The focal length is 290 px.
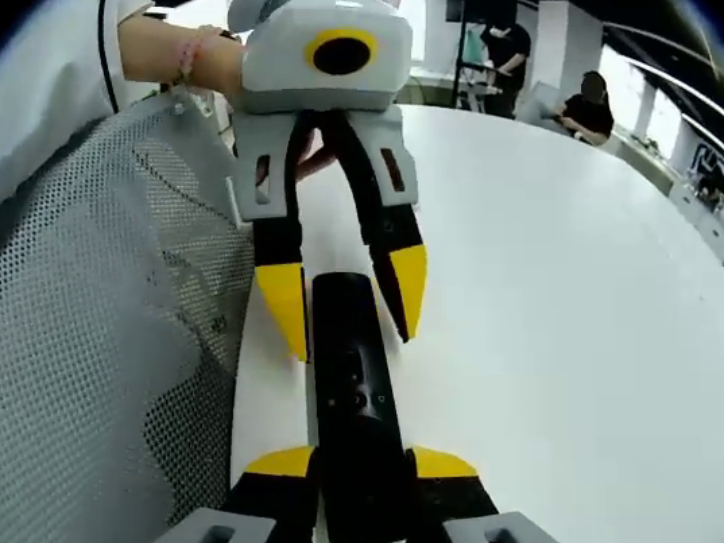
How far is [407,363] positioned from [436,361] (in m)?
0.016

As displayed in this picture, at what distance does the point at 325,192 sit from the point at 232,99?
164 mm

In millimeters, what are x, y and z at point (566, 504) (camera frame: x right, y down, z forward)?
(111, 117, 81)

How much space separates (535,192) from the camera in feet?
1.026

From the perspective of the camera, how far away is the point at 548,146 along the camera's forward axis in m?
0.510

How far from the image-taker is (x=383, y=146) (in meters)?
0.143

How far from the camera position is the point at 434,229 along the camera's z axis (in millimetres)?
237

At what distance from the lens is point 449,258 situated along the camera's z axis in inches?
8.33

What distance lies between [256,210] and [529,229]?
0.246 m

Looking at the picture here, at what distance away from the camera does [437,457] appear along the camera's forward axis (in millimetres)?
85

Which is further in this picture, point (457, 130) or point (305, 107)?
point (457, 130)

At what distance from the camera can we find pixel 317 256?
212 millimetres

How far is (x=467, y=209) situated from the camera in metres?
0.265

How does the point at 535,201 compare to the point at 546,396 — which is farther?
the point at 535,201

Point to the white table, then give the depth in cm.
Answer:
[573,315], 17.1 cm

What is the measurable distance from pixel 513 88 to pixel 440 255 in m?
2.259

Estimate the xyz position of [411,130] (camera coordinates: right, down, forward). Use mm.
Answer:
(88, -255, 460)

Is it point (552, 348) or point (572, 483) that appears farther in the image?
point (552, 348)
